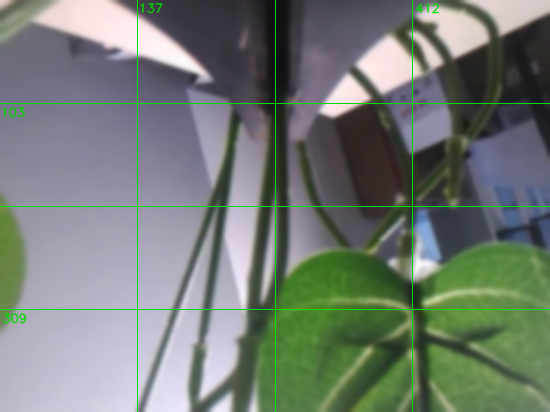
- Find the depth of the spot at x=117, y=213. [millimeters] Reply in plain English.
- The range from the camera to the spot at x=117, y=213 is 747mm.
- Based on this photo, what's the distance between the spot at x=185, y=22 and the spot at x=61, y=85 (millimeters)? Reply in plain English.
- Measured point to point, the spot at x=185, y=22 and the spot at x=61, y=85 are 792mm apart.
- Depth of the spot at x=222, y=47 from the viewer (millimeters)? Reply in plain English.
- Relative to the camera, the spot at x=222, y=47 sits at a depth of 72mm.
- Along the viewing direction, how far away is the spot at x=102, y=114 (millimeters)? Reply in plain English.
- The spot at x=102, y=114 is at a depth of 795mm.
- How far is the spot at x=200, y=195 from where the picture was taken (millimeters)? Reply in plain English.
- The camera sees the spot at x=200, y=195 at a depth of 953mm.
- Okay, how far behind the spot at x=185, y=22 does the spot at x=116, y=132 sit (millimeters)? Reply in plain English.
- From the camera, the spot at x=116, y=132 is more distant than the spot at x=185, y=22 by 744mm.
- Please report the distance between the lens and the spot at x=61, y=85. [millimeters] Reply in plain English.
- From where the picture was taken, the spot at x=61, y=85 is about 739mm away.
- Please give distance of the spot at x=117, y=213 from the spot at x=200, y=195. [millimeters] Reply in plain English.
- The spot at x=117, y=213 and the spot at x=200, y=195 sit about 238mm from each other.
